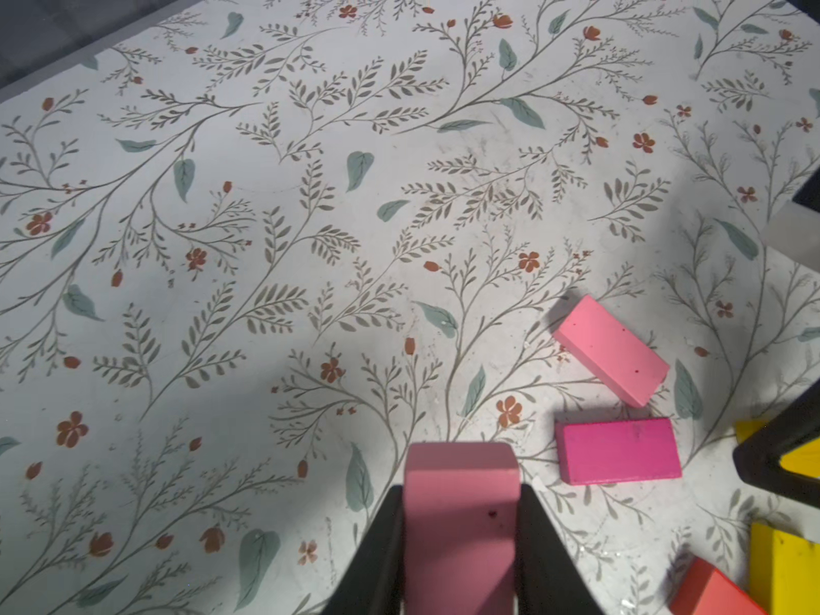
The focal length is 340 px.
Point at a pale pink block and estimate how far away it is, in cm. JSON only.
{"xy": [462, 485], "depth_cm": 7.8}
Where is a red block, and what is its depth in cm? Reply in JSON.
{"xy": [708, 594], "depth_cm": 16.5}
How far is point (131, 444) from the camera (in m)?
0.19
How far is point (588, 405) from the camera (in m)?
0.20
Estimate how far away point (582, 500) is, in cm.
18.7
